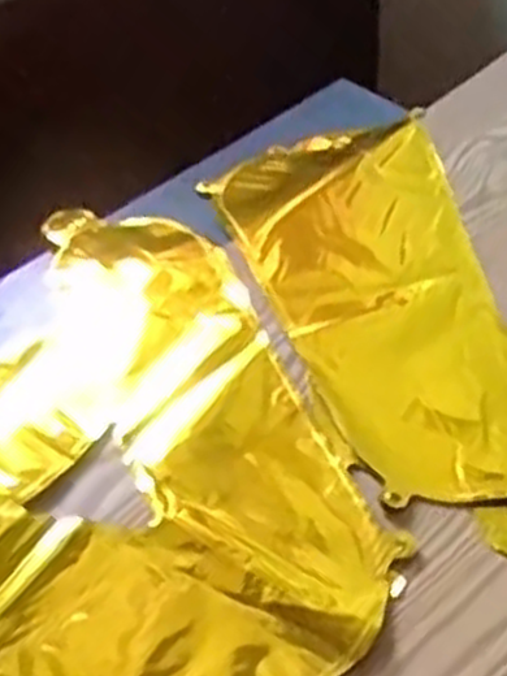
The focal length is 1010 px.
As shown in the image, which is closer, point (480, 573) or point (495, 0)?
point (480, 573)

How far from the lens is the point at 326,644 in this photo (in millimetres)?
480

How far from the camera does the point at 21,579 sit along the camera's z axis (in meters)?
0.52

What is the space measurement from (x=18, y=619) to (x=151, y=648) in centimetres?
7.1

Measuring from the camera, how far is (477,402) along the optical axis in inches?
23.05

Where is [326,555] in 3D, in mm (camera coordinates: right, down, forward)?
(38, 113, 514)

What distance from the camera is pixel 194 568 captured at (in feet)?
1.69

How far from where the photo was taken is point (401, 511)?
0.54 m

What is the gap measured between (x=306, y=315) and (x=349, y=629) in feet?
0.77

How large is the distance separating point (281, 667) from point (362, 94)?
1.824 feet

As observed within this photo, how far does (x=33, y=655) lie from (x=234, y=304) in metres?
0.26

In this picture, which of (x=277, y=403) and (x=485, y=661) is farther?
(x=277, y=403)

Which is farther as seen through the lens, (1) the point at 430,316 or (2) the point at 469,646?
(1) the point at 430,316

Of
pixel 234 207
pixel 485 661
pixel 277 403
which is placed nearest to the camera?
pixel 485 661

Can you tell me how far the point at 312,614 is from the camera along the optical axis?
49.3 centimetres

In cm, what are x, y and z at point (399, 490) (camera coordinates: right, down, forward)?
(8.0, 8.4, 54.4)

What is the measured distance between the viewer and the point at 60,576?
0.52 meters

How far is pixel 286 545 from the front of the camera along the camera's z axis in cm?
52.0

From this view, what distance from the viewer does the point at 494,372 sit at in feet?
1.99

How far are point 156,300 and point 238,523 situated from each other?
194mm

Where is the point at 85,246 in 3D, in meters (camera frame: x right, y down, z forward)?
(-0.116, -0.062, 0.724)

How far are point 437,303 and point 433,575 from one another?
0.696ft

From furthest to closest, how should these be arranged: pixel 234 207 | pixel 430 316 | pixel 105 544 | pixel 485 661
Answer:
pixel 234 207
pixel 430 316
pixel 105 544
pixel 485 661
